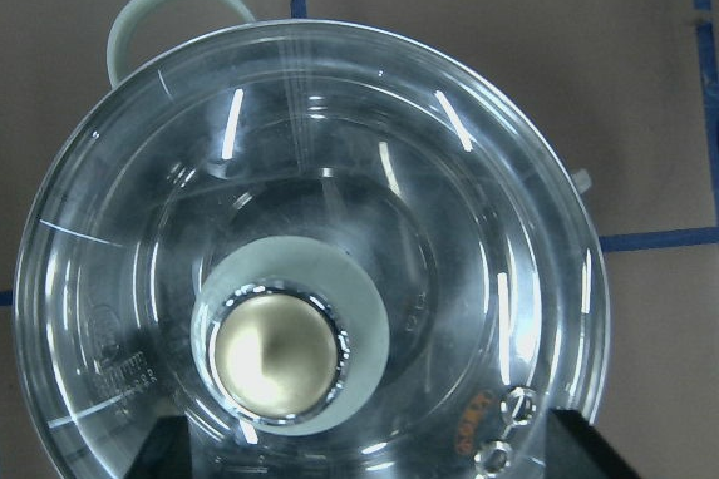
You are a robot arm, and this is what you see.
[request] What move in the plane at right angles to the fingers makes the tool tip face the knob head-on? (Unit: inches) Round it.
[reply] left by 1 in and up by 1 in
